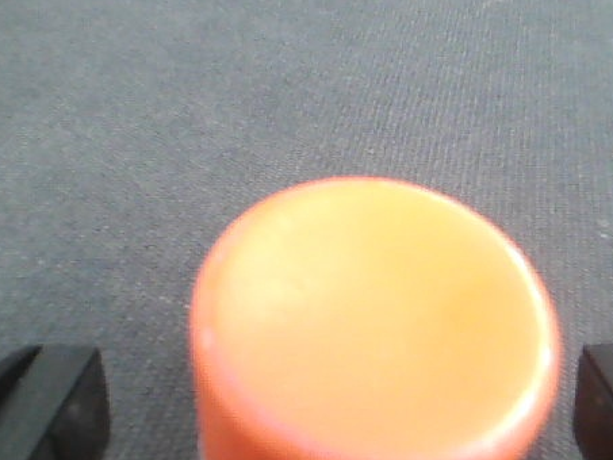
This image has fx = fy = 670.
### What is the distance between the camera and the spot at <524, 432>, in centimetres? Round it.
7 cm

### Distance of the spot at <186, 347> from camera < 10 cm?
nope

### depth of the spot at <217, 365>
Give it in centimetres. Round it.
7 cm

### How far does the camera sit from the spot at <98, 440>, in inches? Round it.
4 in

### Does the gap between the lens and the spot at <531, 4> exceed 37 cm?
nope

